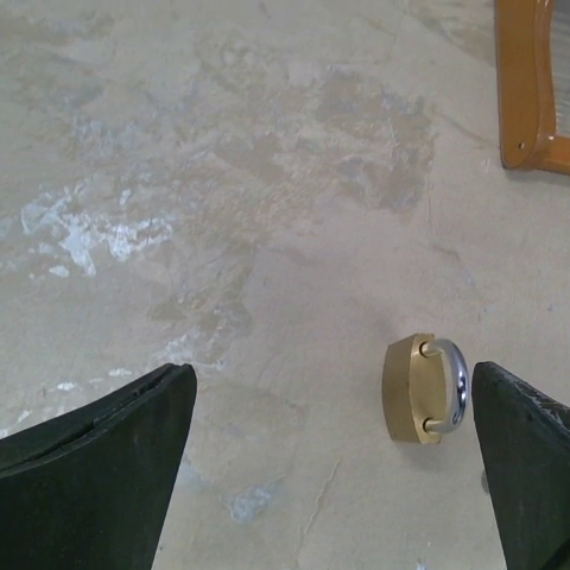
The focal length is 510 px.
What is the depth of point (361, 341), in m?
0.262
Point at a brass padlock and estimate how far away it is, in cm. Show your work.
Location: (425, 394)
Edges: (425, 334), (425, 442)
Span in pixels = 442 − 334 = 108 px
Physical span ≈ 4.6 cm
Depth = focal length × physical span ÷ span in pixels = 510 × 4.6 ÷ 108 = 21.7 cm
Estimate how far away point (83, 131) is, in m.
0.253
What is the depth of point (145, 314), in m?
0.239
